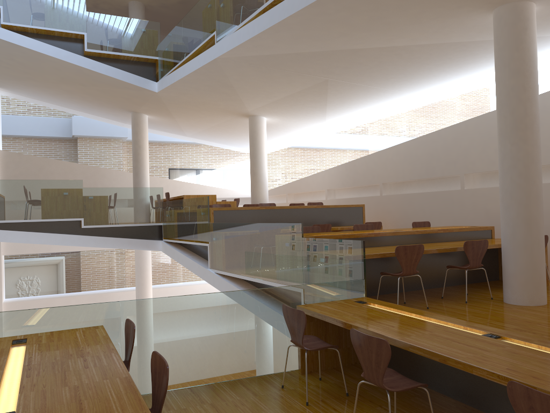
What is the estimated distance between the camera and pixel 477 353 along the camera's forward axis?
271cm

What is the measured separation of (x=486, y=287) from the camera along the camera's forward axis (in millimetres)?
6326

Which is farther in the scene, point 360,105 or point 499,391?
point 360,105

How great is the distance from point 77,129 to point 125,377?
1288cm

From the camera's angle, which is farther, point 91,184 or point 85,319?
point 91,184

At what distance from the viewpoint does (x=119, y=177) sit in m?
14.2

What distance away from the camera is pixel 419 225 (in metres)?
7.78

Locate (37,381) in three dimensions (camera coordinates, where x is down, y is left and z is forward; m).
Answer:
(0.90, 1.23, 2.47)

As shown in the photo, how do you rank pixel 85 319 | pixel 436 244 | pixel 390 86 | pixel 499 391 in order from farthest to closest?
pixel 390 86 > pixel 436 244 > pixel 85 319 > pixel 499 391

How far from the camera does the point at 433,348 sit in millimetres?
2827

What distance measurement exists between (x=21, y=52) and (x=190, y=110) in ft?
12.3

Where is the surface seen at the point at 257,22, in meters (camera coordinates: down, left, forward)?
(-2.43, 0.23, 6.30)

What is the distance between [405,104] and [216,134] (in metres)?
6.44

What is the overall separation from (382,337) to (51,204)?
26.3 feet

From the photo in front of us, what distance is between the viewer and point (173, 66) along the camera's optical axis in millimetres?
9468

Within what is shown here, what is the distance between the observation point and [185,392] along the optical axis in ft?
12.7

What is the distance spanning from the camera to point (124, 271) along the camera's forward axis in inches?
566

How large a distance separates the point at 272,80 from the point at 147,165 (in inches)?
216

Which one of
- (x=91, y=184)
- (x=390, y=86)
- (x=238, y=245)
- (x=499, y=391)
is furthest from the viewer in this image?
(x=91, y=184)

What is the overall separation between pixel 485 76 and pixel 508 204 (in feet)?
11.5

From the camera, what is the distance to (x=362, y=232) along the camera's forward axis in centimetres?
637

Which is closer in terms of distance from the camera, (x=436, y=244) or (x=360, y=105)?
(x=436, y=244)

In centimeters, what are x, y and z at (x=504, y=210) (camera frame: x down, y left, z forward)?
(4, -253, 524)
